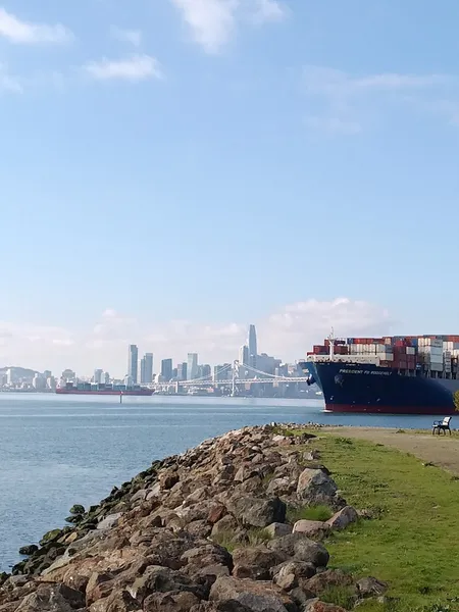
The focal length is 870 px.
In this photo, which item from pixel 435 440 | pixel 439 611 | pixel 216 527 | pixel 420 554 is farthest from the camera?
pixel 435 440

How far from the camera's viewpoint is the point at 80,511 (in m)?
27.6

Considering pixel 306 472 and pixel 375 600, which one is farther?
pixel 306 472

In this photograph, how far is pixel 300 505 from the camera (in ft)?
44.0

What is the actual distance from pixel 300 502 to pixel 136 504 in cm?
1037

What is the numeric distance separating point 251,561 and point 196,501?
6.83 metres

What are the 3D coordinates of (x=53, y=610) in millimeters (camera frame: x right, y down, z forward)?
(-1789, 3095, 8805)

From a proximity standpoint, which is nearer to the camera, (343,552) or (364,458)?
(343,552)

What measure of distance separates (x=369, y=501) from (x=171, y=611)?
6487mm

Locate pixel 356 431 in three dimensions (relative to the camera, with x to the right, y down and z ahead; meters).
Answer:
(5.16, 5.12, 35.22)

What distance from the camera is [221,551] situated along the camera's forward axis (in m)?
10.3

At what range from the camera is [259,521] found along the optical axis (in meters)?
12.2

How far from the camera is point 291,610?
28.0ft

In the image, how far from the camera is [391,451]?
2402 cm

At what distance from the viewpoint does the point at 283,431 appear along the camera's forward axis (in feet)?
112

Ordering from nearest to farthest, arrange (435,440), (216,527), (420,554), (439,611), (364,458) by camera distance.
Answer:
(439,611) < (420,554) < (216,527) < (364,458) < (435,440)

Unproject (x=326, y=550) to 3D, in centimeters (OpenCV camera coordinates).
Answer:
(117, 293, 1040)

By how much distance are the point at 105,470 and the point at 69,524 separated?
16910mm

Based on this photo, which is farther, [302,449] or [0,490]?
[0,490]

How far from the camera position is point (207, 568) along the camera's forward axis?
31.7 ft

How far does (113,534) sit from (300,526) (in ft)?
19.0

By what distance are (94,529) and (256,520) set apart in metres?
9.88

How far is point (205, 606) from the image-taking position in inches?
327
